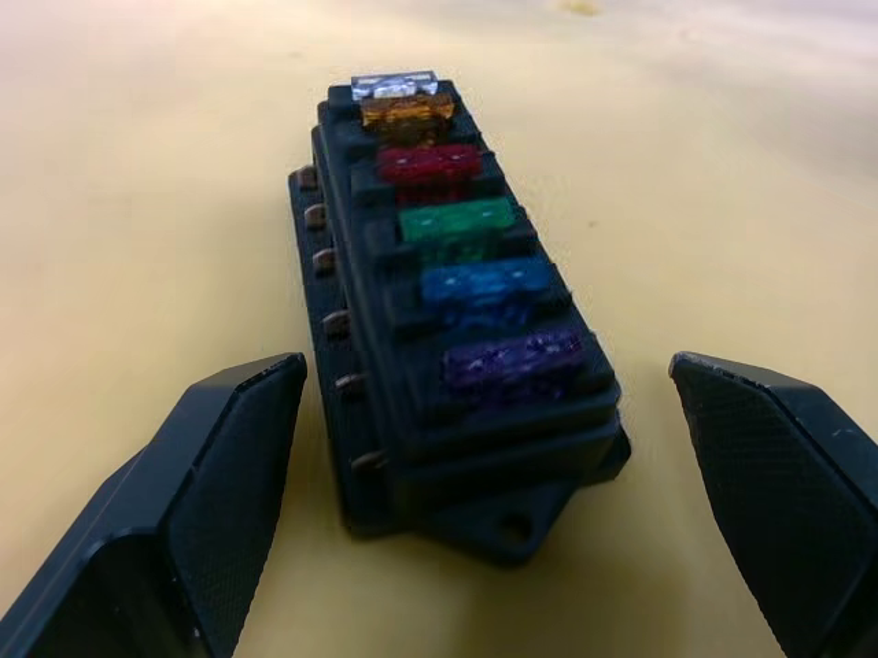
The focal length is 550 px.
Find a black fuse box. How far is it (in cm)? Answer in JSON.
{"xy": [410, 410], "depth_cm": 7.9}
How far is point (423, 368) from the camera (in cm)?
8.2
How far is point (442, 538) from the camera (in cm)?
9.0
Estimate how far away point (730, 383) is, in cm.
8.4
